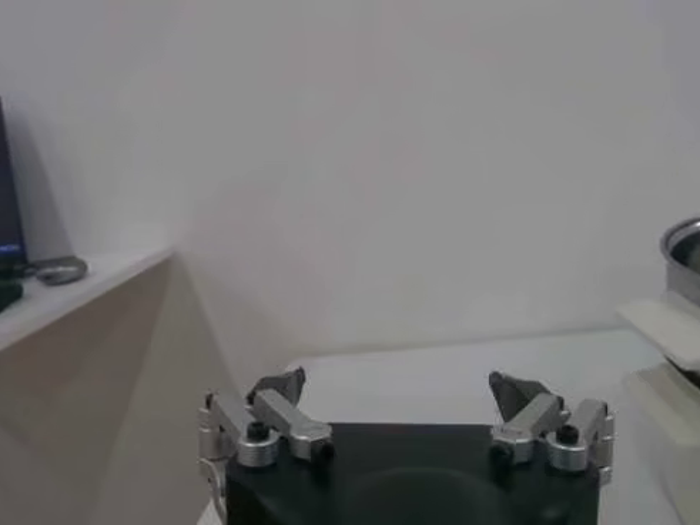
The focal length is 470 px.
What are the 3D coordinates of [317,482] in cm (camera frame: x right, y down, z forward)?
(-0.9, 6.3, 13.5)

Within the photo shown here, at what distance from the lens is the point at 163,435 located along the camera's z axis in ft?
2.879

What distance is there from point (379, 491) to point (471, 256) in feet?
1.860

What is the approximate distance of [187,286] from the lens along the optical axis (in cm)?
77.6

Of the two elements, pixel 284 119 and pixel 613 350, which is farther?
pixel 284 119

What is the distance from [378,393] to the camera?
2.014 feet

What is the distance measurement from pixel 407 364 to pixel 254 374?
27.9 cm

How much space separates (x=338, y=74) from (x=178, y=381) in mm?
576

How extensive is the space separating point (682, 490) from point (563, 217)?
14.72 inches

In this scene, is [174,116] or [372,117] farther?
[174,116]

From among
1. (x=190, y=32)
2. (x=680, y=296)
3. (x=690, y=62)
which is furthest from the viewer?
(x=190, y=32)

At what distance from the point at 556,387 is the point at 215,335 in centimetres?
53.1

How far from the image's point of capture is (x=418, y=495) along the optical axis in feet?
0.416

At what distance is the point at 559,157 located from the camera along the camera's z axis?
0.606 m

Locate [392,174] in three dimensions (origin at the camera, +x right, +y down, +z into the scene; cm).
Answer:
(6.1, -12.3, 65.8)

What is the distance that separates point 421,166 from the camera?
2.122 feet

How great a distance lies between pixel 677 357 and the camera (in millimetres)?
246

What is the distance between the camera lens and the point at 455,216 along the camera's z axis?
0.656 meters

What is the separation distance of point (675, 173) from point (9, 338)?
2.604 feet

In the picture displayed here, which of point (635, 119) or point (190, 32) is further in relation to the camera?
point (190, 32)

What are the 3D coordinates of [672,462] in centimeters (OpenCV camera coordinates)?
(25.8, 16.0, 35.5)

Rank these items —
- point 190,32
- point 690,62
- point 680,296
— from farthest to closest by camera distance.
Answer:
point 190,32
point 690,62
point 680,296

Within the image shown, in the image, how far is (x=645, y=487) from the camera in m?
0.390
